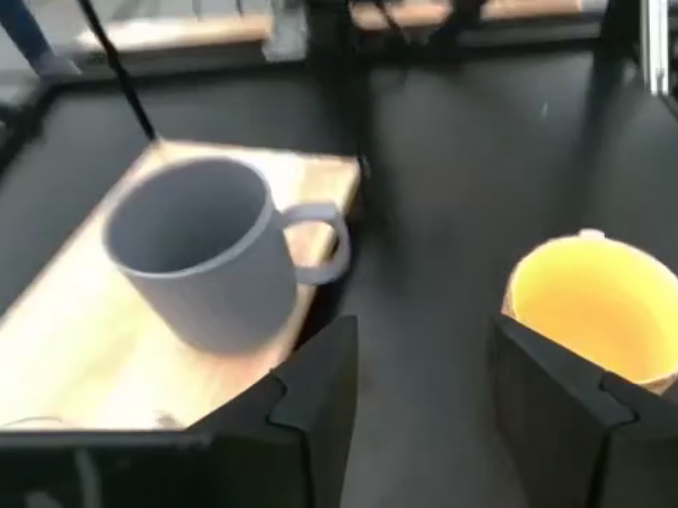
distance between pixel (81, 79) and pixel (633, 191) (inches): 26.8
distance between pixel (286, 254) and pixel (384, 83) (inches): 15.0
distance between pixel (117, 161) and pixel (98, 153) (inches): 1.4
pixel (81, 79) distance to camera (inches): 25.2
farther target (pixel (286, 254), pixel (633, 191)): pixel (633, 191)
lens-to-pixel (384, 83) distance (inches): 22.3
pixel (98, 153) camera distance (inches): 21.3
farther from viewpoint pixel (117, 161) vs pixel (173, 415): pixel (117, 161)
